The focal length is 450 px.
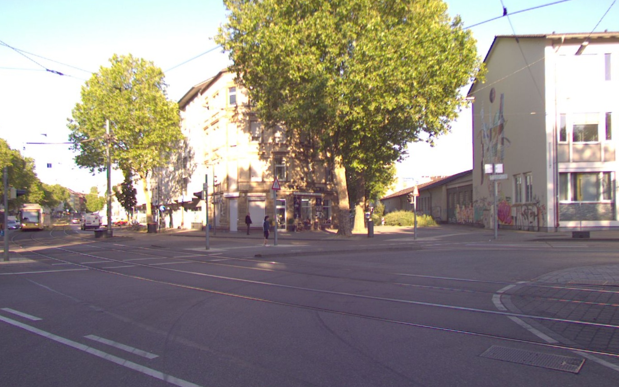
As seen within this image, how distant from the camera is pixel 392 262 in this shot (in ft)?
48.3

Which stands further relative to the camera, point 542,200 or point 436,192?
point 436,192

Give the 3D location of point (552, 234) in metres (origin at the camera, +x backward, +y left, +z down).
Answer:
(-27.83, -14.53, 2.41)

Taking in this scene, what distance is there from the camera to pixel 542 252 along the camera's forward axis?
1701 cm

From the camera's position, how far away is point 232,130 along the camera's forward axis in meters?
42.5

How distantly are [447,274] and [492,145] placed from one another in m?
29.8

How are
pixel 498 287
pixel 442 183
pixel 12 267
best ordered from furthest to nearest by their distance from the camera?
pixel 442 183
pixel 12 267
pixel 498 287

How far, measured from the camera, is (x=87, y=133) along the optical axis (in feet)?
151

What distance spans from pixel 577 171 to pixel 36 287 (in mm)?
30841

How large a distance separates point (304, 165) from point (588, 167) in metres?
23.1

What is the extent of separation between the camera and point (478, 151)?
138ft

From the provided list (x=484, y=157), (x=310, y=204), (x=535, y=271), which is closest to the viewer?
(x=535, y=271)

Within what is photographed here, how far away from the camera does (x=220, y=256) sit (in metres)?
17.7

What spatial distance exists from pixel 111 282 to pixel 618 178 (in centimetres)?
3100

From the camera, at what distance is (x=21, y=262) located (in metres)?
16.2

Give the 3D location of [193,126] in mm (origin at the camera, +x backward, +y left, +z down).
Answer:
(-52570, 13674, -7557)

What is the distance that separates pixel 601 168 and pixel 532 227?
541cm

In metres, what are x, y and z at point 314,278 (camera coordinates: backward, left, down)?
(-11.04, -0.11, 2.03)

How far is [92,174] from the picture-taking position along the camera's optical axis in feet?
155

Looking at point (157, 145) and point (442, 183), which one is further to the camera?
point (442, 183)

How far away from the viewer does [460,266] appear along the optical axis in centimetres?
1352

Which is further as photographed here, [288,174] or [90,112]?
[90,112]

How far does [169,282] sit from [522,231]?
93.1ft
